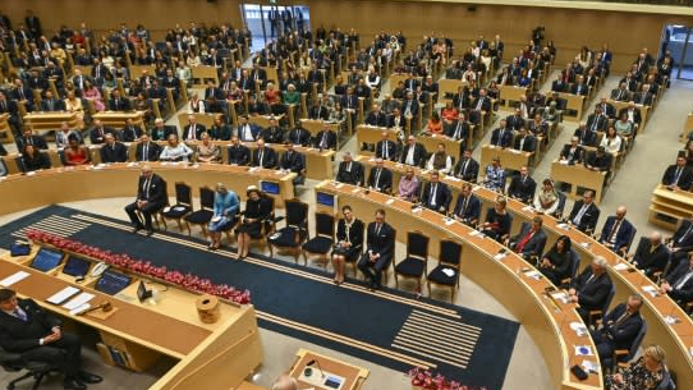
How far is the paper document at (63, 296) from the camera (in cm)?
552.7
